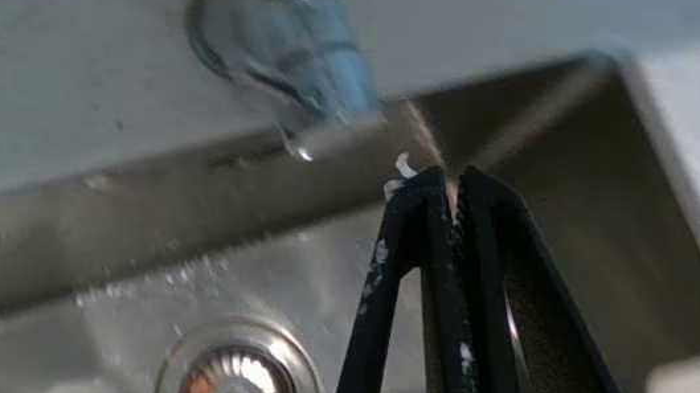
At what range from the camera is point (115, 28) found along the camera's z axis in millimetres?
426

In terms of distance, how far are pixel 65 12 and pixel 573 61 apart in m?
0.32

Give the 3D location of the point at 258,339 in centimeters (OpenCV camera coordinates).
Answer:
(-6.7, 10.7, 63.7)

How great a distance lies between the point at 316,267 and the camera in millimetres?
672

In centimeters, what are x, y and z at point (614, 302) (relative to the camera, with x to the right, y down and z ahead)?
(19.3, 7.7, 61.5)

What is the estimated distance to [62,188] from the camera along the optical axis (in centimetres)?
40.6

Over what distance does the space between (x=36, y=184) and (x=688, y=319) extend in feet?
1.36

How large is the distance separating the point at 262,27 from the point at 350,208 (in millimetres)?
286

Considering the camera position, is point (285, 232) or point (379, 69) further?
point (285, 232)

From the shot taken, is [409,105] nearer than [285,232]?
Yes

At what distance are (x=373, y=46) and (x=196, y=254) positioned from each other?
0.716 feet

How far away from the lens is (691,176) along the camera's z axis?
54.8 centimetres

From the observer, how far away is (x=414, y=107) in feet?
1.68

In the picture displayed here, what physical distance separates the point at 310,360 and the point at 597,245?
0.23m

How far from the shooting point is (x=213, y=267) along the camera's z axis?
0.64 m

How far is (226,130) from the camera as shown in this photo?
438mm

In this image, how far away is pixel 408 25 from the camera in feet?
1.66

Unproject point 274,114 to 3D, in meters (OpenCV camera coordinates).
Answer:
(-0.037, -0.041, 0.436)

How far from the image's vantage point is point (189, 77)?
1.427 ft

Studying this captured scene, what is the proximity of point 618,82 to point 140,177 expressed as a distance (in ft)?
1.06
